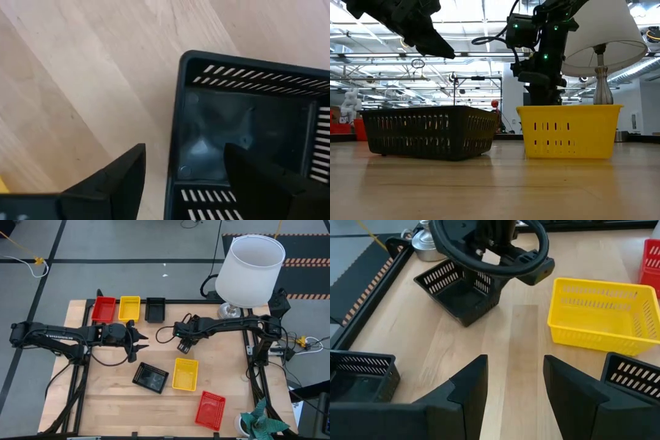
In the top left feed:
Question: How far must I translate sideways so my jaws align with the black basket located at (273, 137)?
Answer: right: 8.5 cm

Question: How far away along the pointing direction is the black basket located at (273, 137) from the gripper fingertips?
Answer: 6.8 cm

